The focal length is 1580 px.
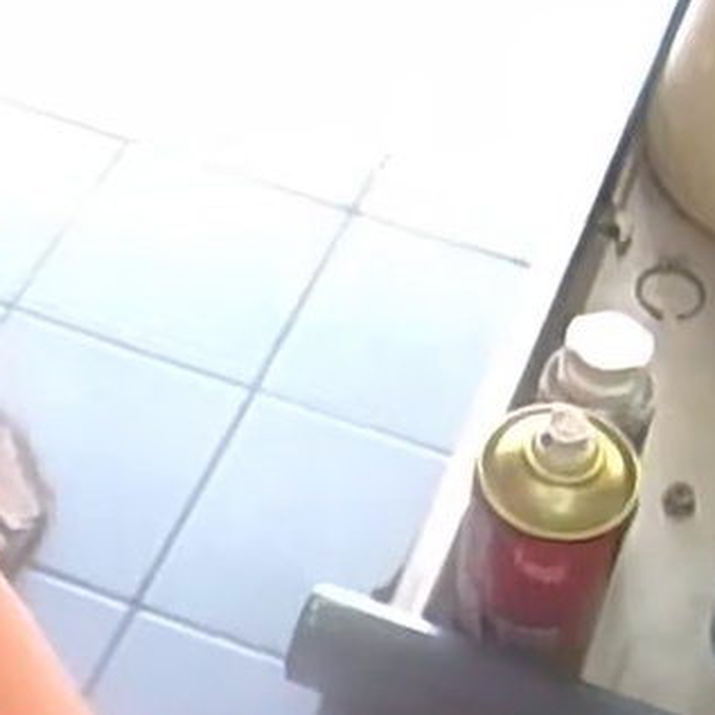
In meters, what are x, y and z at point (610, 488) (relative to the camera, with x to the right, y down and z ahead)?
(0.095, 0.049, 0.589)

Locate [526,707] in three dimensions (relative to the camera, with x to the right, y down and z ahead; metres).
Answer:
(0.070, 0.144, 0.641)

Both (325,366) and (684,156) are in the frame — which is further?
(325,366)

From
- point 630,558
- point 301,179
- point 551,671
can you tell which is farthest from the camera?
point 301,179

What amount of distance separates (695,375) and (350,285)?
1.189m

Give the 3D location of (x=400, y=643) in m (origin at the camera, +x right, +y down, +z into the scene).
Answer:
(0.018, 0.119, 0.647)

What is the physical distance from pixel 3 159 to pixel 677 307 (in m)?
1.307

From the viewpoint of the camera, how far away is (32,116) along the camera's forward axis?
1995 mm

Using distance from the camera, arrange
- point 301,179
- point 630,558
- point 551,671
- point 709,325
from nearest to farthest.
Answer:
point 551,671, point 630,558, point 709,325, point 301,179

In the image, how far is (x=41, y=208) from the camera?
2.008 meters

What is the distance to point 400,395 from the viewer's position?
2.028m

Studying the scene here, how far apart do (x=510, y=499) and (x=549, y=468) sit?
24 mm

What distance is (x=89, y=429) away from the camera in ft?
5.545

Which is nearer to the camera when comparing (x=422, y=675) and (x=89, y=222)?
(x=422, y=675)

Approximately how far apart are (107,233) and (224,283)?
0.520ft

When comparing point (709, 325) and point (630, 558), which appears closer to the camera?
point (630, 558)

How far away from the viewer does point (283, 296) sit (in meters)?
2.021

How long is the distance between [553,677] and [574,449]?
11.1 cm

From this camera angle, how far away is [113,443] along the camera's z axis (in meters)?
1.680

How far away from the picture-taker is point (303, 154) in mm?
1997

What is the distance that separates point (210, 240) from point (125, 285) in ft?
0.408

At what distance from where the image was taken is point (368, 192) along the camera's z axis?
78.16 inches

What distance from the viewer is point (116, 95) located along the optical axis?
78.03 inches
